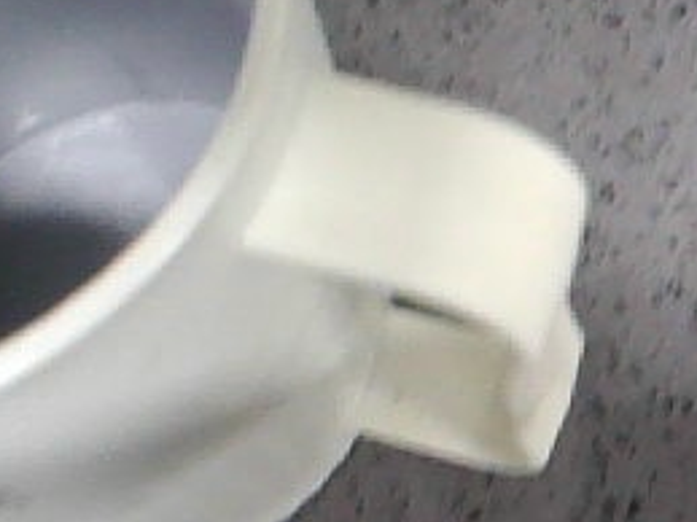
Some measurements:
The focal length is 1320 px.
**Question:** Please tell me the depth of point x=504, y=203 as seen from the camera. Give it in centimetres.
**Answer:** Depth: 12.1 centimetres.

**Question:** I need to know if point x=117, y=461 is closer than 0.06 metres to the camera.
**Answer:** no

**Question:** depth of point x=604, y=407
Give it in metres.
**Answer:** Point x=604, y=407 sits about 0.197 metres away.

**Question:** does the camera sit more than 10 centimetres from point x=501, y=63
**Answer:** yes

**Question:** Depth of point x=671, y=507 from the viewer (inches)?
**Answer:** That's 7.5 inches.

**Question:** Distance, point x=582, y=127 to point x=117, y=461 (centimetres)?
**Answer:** It's about 10.6 centimetres.

